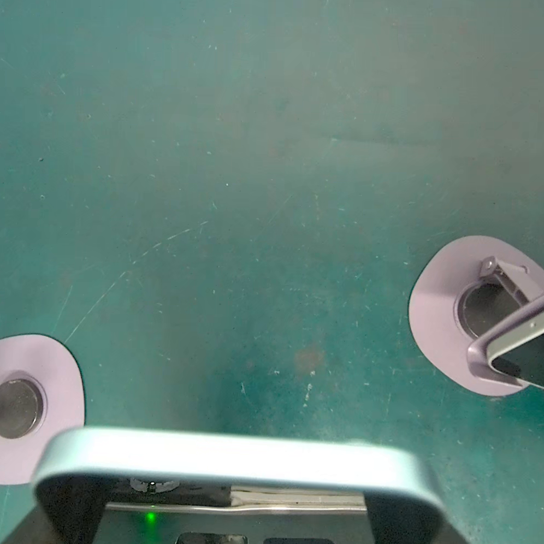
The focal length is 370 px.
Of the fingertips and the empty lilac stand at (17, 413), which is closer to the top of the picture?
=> the empty lilac stand at (17, 413)
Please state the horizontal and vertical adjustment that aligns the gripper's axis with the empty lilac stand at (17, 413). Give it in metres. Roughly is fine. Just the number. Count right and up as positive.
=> [-0.13, -0.08]
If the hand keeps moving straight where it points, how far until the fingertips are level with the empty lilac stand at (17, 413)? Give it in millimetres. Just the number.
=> 106
